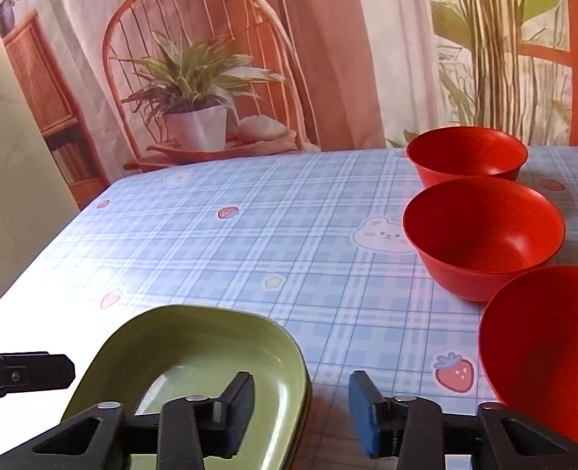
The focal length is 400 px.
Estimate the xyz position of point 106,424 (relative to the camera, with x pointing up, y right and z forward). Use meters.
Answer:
(-0.038, -0.039, 0.071)

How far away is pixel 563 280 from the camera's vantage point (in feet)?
0.664

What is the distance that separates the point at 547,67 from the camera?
0.431 metres

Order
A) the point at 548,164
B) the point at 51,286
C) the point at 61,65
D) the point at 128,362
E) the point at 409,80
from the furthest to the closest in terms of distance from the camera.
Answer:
the point at 61,65, the point at 409,80, the point at 51,286, the point at 548,164, the point at 128,362

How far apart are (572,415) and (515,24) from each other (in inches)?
18.90

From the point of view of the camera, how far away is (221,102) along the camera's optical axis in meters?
0.678

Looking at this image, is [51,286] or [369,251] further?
[51,286]

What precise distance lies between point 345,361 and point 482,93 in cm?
45.0

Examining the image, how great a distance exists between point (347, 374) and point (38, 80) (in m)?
0.979

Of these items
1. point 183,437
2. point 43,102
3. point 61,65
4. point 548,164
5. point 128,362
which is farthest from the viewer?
point 43,102

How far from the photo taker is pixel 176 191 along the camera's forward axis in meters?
0.559

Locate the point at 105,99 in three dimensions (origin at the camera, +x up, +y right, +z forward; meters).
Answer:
(0.303, -0.395, 0.776)

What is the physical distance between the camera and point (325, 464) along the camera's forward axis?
20.0 cm

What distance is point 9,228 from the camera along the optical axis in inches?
40.67

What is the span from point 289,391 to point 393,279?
0.439 feet

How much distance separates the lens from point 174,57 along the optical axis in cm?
65.2

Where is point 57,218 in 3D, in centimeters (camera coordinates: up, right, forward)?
(7.2, -73.6, 112.8)

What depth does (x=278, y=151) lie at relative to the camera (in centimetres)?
70.8

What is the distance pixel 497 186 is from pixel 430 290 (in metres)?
0.104

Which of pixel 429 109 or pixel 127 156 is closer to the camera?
pixel 429 109

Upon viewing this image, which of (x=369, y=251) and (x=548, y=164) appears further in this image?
(x=548, y=164)

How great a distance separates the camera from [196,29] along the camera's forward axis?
1.975 feet

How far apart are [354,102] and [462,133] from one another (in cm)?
24.6
